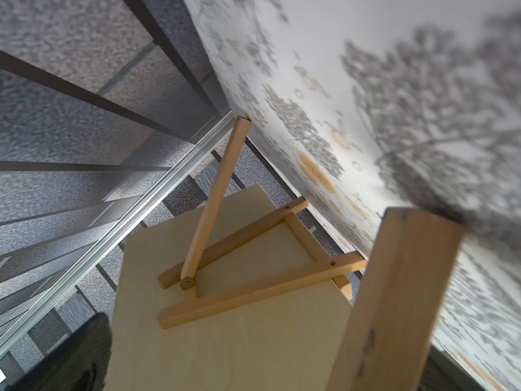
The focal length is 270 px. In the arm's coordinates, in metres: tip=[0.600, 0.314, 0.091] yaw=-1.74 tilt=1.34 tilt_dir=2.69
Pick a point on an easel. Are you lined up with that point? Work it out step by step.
Easel: pixel (387, 335)
Where the gripper would land, going straight down: (401, 193)
Gap right in the image ≈ 0.015 m (measured in the arm's xy plane; from this camera angle, the point appears left of the landing spot)
Gap up in the image ≈ 0.024 m (measured in the arm's xy plane; from this camera angle, the point appears below the landing spot)
Image right, in the arm's axes = (cos(yaw), sin(yaw)) = (cos(-1.74), sin(-1.74)) = (-0.168, -0.986)
Image up, in the arm's axes = (-sin(yaw), cos(yaw)) = (0.986, -0.168)
Move = gap right · image right + gap up · image up = 0.015 · (-0.168, -0.986) + 0.024 · (0.986, -0.168) = (0.021, -0.019) m
Target = tip + move = (0.600, 0.314) + (0.021, -0.019) = (0.621, 0.295) m
Distance to move = √(0.021² + (-0.019)²) = 0.028 m
Lined up (within 0.02 m)? 0.028 ≥ 0.02, so no
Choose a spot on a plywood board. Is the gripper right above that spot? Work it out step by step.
Plywood board: pixel (251, 357)
Where the gripper would land, going straight down: (401, 193)
Gap right in the image ≈ 0.122 m (measured in the arm's xy plane; from this camera angle, the point appears left of the landing spot)
Gap up in the image ≈ -0.177 m
Image right, in the arm's axes = (cos(yaw), sin(yaw)) = (cos(-1.74), sin(-1.74)) = (-0.168, -0.986)
Image up, in the arm's axes = (-sin(yaw), cos(yaw)) = (0.986, -0.168)
Move = gap right · image right + gap up · image up = 0.122 · (-0.168, -0.986) + (-0.177) · (0.986, -0.168) = (-0.195, -0.091) m
Target = tip + move = (0.600, 0.314) + (-0.195, -0.091) = (0.405, 0.223) m
Distance to move = √((-0.195)² + (-0.091)²) = 0.215 m
Lined up (within 0.02 m)? 0.215 ≥ 0.02, so no
